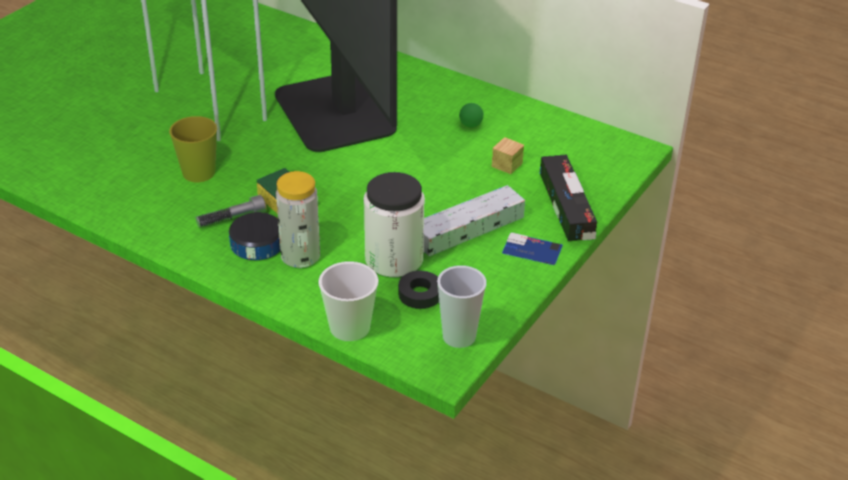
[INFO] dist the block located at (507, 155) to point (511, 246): 20 centimeters.
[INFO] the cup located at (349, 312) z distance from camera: 169 centimeters.
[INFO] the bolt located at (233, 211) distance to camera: 193 centimeters.
